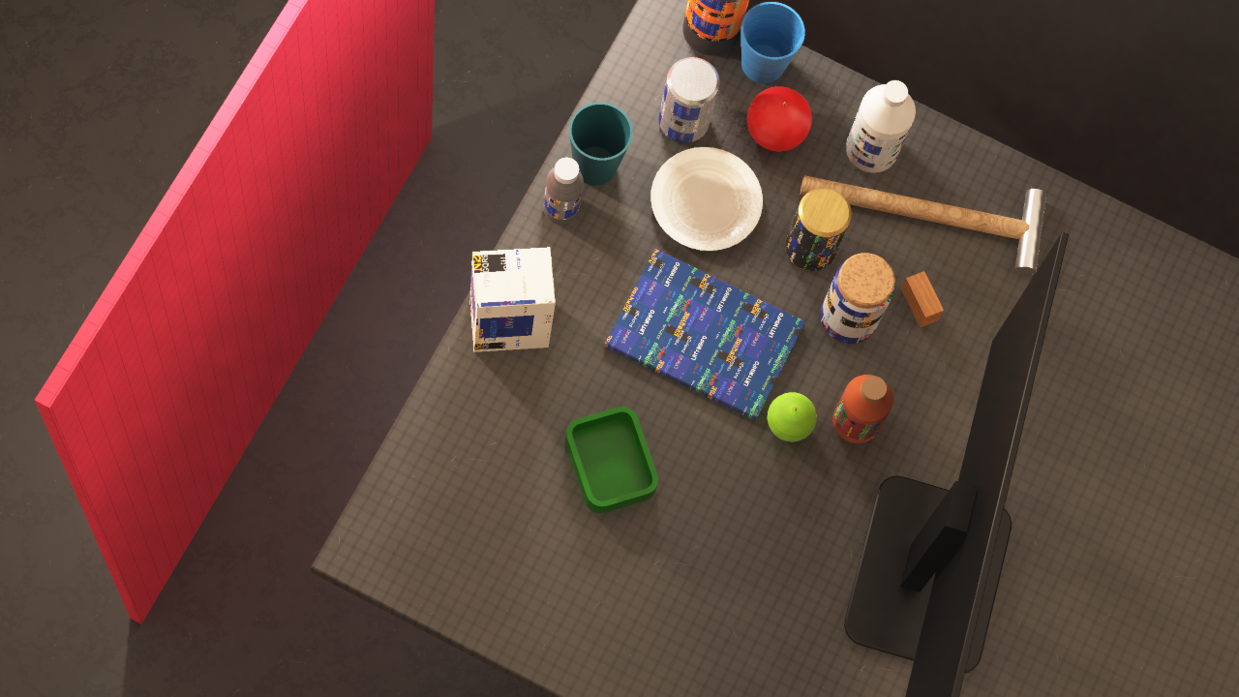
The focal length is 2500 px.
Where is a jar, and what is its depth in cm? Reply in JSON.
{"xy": [858, 298], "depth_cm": 301.8}
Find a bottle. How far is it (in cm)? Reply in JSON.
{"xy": [881, 127], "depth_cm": 311.1}
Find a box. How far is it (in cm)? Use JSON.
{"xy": [511, 299], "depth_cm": 296.0}
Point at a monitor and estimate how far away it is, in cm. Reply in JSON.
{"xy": [953, 548], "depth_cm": 284.0}
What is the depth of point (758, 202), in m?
3.182
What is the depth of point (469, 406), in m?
3.075
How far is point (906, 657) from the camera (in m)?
3.004
